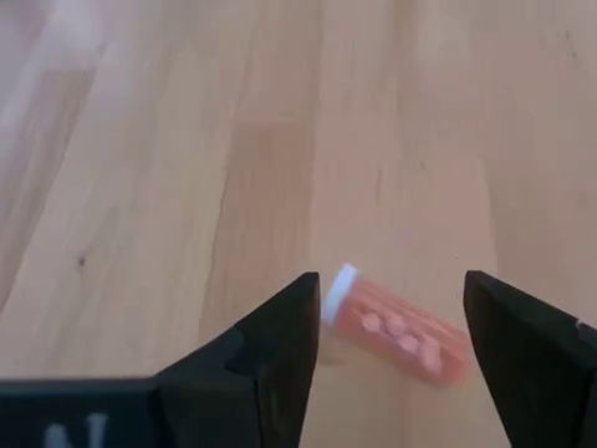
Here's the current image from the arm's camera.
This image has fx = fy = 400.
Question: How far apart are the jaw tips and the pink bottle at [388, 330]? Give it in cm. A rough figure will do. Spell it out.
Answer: Eight centimetres

